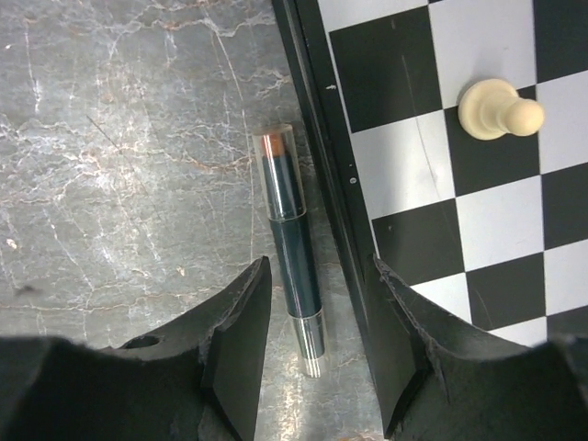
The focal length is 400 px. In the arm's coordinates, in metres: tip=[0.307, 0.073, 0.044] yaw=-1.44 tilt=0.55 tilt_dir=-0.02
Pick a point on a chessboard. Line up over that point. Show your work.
Chessboard: at (578, 193)
Where the gripper would land: (313, 242)
Offset right in the image: about 0.110 m
Offset up in the image: about 0.022 m
Image right, in the arm's axes = (cos(yaw), sin(yaw)) = (cos(-1.44), sin(-1.44)) = (0.130, -0.991)
Image up, in the arm's axes = (-sin(yaw), cos(yaw)) = (0.991, 0.130)
Move = offset right * image right + offset up * image up = 0.110 * (0.130, -0.991) + 0.022 * (0.991, 0.130) = (0.036, -0.106) m
Target = tip + move = (0.307, 0.073) + (0.036, -0.106) = (0.343, -0.033) m
Distance to move = sqrt(0.036^2 + (-0.106)^2) = 0.112 m
Lined up before moving (within 0.02 m)? 0.112 >= 0.02, so no
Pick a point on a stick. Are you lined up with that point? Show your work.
Stick: at (292, 241)
Where the gripper would land: (313, 242)
Offset right in the image: about -0.009 m
Offset up in the image: about 0.003 m
Image right, in the arm's axes = (cos(yaw), sin(yaw)) = (cos(-1.44), sin(-1.44)) = (0.130, -0.991)
Image up, in the arm's axes = (-sin(yaw), cos(yaw)) = (0.991, 0.130)
Move = offset right * image right + offset up * image up = -0.009 * (0.130, -0.991) + 0.003 * (0.991, 0.130) = (0.002, 0.009) m
Target = tip + move = (0.307, 0.073) + (0.002, 0.009) = (0.309, 0.082) m
Distance to move = sqrt(0.002^2 + 0.009^2) = 0.009 m
Lined up (within 0.02 m)? 0.009 < 0.02, so yes
